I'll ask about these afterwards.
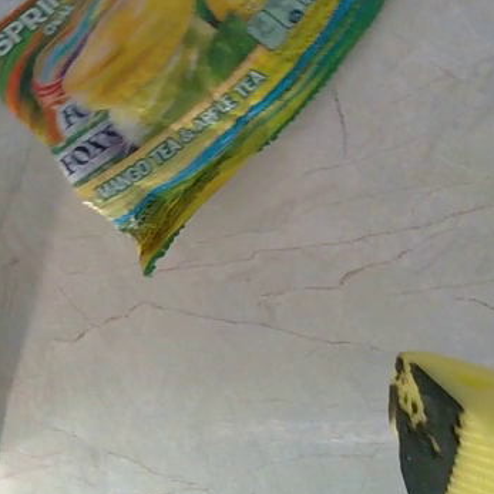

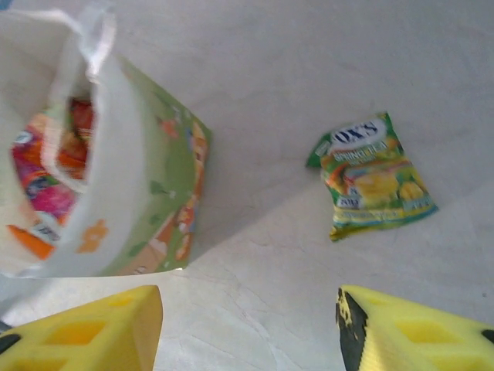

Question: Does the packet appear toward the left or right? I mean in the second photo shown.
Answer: right

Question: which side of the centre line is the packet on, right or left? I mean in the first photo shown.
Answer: left

